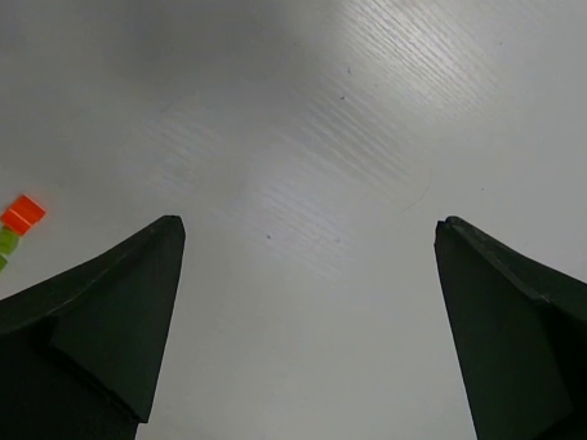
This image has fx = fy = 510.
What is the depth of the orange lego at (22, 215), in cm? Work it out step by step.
Physical span ≈ 1.9 cm
Edges: (10, 227), (35, 203)
Apparent span = √((35 - 10)² + (227 - 203)²) = 35 px
Depth = focal length × physical span / apparent span = 510 × 1.9 / 35 = 27.7 cm
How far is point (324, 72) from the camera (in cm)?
26.3
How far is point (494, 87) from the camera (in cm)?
27.3
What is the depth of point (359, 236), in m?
0.304
